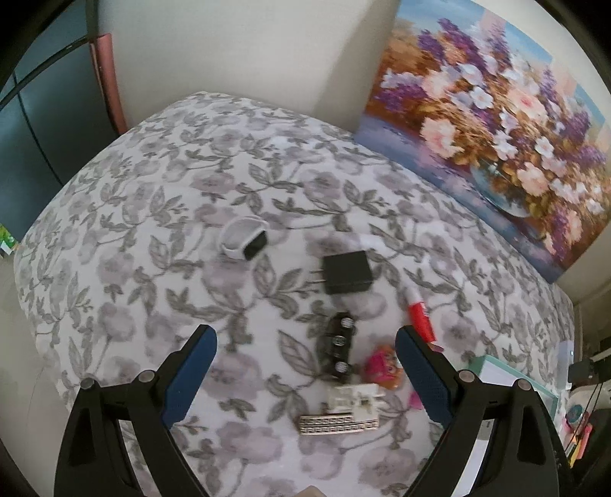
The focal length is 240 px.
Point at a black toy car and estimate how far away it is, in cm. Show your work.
Location: (340, 328)
Endpoints: (325, 346), (350, 348)
Size in pixels = √((350 - 325)² + (348 - 346)²) = 25 px
Physical size ≈ 2.4 cm
Depth = focal length × physical size / size in pixels = 240 × 2.4 / 25 = 23.0 cm
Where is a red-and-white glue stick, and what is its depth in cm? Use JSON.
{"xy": [416, 307], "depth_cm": 25.2}
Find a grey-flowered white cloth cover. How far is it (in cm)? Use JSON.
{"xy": [119, 268], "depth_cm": 24.4}
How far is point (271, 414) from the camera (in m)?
0.20
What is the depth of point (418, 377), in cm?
8.3
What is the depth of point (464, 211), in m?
0.37
